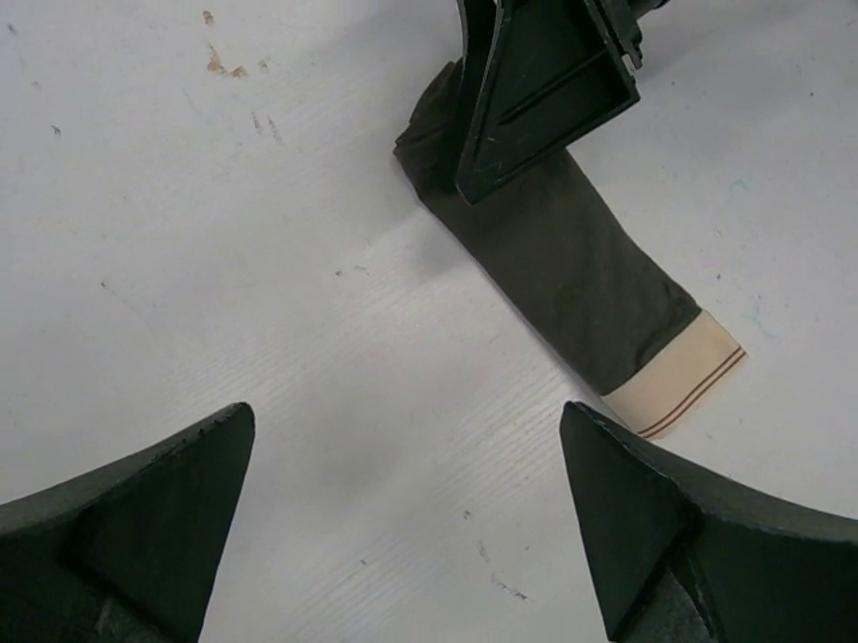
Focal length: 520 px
How far is the brown cloth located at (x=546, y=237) from where the picture was taken?
(A) 30.1 centimetres (B) 140.8 centimetres (C) 304.8 centimetres (D) 65.1 centimetres
A
